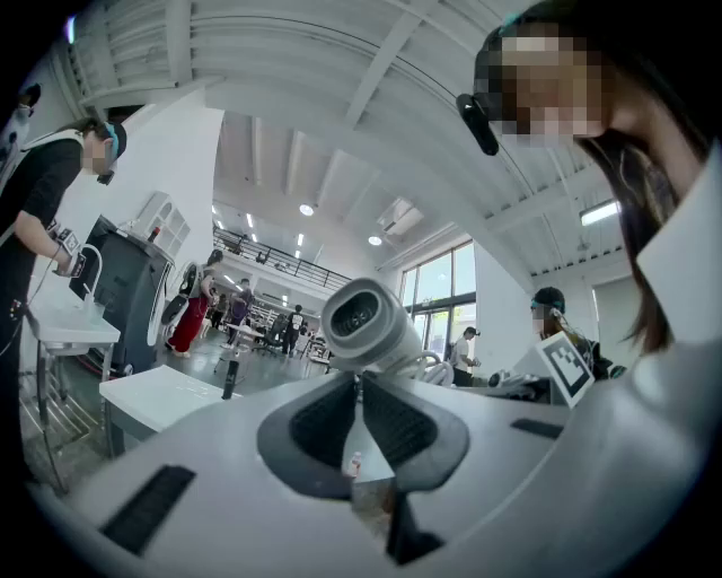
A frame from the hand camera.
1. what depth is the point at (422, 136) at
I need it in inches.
43.4 inches.
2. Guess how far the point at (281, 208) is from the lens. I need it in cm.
643.5 centimetres.
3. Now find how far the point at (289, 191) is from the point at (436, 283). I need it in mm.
6659 millimetres.
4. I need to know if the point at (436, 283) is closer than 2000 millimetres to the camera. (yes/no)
No.
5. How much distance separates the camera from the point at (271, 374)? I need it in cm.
251.1 centimetres.
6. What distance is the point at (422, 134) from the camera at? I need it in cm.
109.3 centimetres.
